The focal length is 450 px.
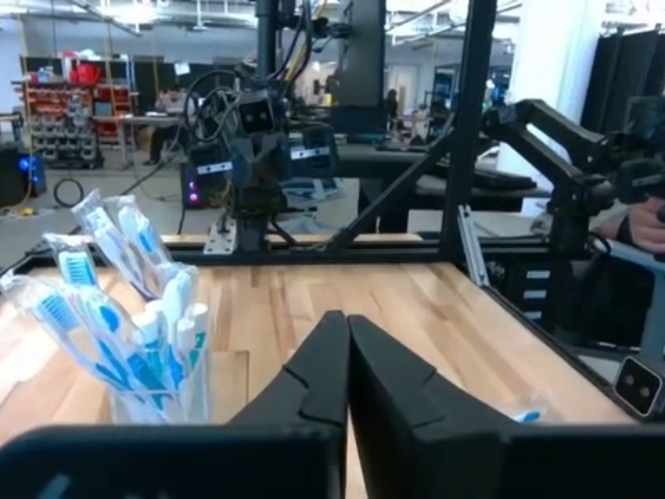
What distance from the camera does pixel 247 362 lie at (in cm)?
52.1

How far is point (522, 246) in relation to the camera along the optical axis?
3.041 feet

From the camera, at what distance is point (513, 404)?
0.48 metres

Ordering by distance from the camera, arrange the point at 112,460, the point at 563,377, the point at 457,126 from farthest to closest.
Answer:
the point at 457,126
the point at 563,377
the point at 112,460

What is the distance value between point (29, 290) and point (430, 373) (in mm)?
261

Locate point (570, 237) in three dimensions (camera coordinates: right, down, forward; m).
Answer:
(0.469, -0.023, 0.916)

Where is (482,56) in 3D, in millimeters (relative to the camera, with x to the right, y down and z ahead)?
(232, -301, 713)

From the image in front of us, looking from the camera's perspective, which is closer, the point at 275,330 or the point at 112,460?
the point at 112,460

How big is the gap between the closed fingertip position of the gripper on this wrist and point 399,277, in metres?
0.68

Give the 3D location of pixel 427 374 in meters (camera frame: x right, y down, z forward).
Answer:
(0.015, 0.020, 0.074)

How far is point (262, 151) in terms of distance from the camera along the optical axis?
567mm

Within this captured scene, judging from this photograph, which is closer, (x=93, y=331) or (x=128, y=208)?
(x=93, y=331)

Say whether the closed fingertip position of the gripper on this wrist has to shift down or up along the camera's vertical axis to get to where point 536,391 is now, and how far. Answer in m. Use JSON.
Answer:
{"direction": "down", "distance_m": 0.135}

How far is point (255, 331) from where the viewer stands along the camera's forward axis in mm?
585

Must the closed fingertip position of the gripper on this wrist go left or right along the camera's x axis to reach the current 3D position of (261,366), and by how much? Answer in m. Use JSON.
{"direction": "left", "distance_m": 0.087}

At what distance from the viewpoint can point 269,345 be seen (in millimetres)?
555

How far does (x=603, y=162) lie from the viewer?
2.741ft

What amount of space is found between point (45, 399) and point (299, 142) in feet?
1.34

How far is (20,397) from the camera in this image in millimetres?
438

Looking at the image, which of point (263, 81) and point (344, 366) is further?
point (263, 81)

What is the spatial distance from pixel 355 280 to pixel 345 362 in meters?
0.68

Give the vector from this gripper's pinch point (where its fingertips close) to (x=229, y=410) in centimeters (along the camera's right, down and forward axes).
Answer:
(-10.8, 14.3, 33.6)

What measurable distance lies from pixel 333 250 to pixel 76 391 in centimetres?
49.0

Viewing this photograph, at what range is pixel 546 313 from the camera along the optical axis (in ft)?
3.16

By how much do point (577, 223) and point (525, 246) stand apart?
0.10m

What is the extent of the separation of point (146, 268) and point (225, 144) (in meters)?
0.24

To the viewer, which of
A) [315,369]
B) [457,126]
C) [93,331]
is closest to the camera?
[315,369]
